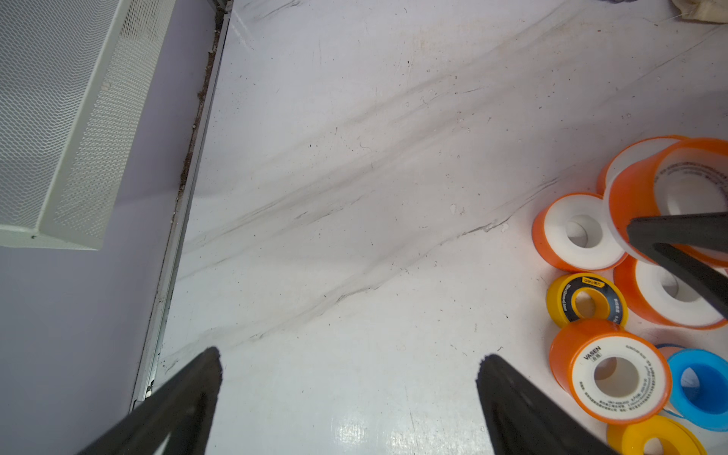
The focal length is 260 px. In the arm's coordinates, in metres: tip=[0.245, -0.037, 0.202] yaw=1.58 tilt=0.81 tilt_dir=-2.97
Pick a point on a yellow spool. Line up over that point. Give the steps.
Yellow spool: at (565, 289)
Going straight down, the gripper lands at: (389, 334)
Offset right in the image ≈ 0.166 m
Offset up in the image ≈ 0.037 m
Image right, in the arm's axes = (cos(yaw), sin(yaw)) = (cos(1.58), sin(1.58)) = (-0.009, 1.000)
Image up, in the arm's axes = (-sin(yaw), cos(yaw)) = (-1.000, -0.009)
Move = offset right * image right + offset up * image up = 0.166 * (-0.009, 1.000) + 0.037 * (-1.000, -0.009) = (-0.038, 0.166) m
Target = tip + move = (0.245, -0.037) + (-0.038, 0.166) = (0.207, 0.129) m
Length of the move = sqrt((-0.038)^2 + 0.166^2) = 0.170 m
Lined up before the move (within 0.02 m)? 0.170 >= 0.02, so no
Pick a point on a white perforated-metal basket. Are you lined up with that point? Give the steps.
White perforated-metal basket: at (64, 176)
Going straight down, the gripper lands at: (389, 334)
Offset right in the image ≈ -0.178 m
Offset up in the image ≈ 0.093 m
Image right, in the arm's axes = (cos(yaw), sin(yaw)) = (cos(1.58), sin(1.58)) = (-0.009, 1.000)
Image up, in the arm's axes = (-sin(yaw), cos(yaw)) = (-1.000, -0.009)
Move = offset right * image right + offset up * image up = -0.178 * (-0.009, 1.000) + 0.093 * (-1.000, -0.009) = (-0.091, -0.179) m
Target = tip + move = (0.245, -0.037) + (-0.091, -0.179) = (0.154, -0.216) m
Length of the move = sqrt((-0.091)^2 + (-0.179)^2) = 0.201 m
Lined up (within 0.02 m)? 0.201 >= 0.02, so no
